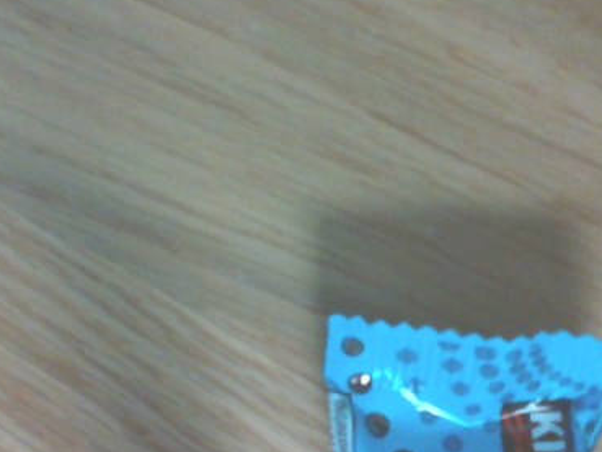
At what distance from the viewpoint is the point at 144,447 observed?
0.145 metres

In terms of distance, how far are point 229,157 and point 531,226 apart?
45mm

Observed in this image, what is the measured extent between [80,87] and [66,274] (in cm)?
2.7

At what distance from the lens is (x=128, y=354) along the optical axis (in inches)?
5.69

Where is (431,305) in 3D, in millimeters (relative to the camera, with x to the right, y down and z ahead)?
(19, 12, 146)

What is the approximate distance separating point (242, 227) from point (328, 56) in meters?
0.028

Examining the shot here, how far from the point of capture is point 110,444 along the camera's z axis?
14.5 centimetres

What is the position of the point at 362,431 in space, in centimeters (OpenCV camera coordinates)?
(0.8, 2.8, 13.6)

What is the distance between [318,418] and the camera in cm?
14.6

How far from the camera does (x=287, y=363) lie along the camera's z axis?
145 millimetres

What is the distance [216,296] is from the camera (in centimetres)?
14.5

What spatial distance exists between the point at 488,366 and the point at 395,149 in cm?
3.4

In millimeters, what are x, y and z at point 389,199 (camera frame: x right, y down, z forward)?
(13, -4, 145)

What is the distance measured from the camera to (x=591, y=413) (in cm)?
13.7

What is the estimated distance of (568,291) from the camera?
0.146 meters

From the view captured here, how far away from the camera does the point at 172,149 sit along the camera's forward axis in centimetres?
14.3

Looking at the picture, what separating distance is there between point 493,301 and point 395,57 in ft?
0.126
